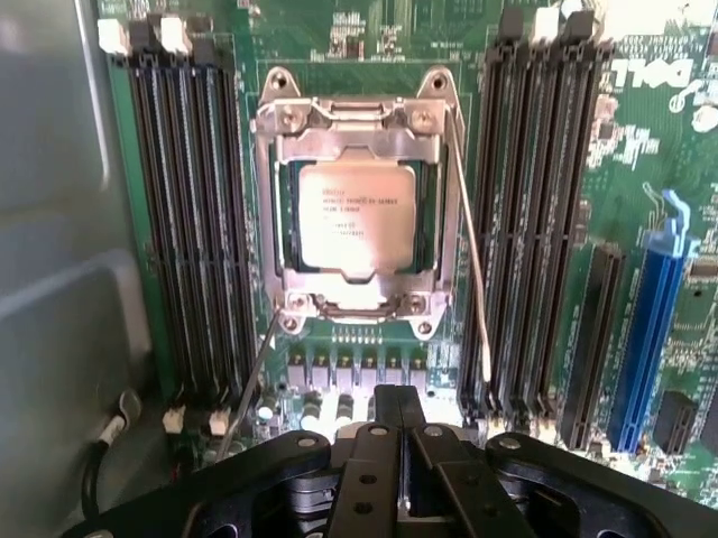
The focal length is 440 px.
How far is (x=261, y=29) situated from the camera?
150 millimetres

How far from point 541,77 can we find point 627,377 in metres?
0.123

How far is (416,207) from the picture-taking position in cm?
16.1

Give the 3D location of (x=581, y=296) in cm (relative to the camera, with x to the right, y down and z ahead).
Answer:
(8.9, 0.9, 17.5)

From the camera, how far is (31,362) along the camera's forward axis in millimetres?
134

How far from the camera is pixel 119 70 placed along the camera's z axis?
6.12 inches

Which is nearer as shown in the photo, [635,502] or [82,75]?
[635,502]

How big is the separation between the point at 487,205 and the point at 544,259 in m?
0.031

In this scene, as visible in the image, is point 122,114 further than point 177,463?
No

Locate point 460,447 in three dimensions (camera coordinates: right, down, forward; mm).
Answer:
(24, 40, 101)

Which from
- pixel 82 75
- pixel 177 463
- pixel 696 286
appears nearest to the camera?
pixel 82 75

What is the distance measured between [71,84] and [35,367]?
92 millimetres

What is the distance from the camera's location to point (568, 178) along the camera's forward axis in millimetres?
157

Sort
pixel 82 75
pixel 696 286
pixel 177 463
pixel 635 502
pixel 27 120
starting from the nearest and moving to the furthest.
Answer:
pixel 635 502
pixel 27 120
pixel 82 75
pixel 696 286
pixel 177 463

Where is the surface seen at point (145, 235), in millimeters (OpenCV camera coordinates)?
(-86, -15, 177)

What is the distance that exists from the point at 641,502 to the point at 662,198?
0.405 ft

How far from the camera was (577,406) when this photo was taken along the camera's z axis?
18.6cm

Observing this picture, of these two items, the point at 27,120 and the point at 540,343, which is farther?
the point at 540,343

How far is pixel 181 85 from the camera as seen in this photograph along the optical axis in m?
0.153

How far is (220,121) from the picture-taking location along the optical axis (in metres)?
0.158

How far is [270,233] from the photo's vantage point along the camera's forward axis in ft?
0.557

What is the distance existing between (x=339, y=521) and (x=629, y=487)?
0.056 m

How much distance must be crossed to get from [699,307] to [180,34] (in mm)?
213
